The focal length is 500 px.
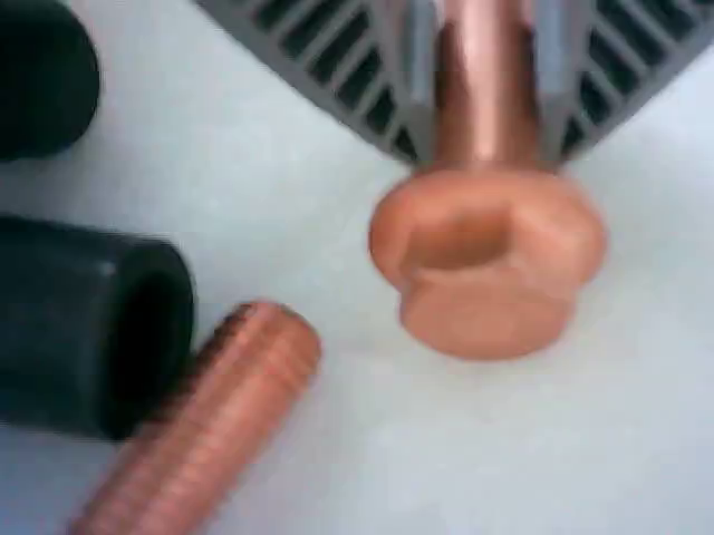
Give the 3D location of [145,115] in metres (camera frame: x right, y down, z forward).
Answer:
(-0.049, -0.035, 0.118)

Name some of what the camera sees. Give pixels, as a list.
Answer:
- black sleeve (84, 322)

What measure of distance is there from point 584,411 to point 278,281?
96 millimetres

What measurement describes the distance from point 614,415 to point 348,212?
0.097 metres

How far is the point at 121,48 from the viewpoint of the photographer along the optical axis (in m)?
0.112

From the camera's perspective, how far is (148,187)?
125 millimetres

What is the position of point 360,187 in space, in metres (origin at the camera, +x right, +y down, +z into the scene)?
(0.001, -0.019, 0.122)

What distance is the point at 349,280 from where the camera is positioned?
0.437 ft

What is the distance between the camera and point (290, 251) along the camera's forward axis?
13.1 cm

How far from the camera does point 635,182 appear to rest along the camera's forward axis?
117mm

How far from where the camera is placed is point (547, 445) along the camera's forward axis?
0.151 metres

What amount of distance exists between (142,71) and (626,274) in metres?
0.125

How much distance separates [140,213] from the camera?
12.8cm

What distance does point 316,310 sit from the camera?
0.452 ft

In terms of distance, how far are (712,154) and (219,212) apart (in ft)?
0.382
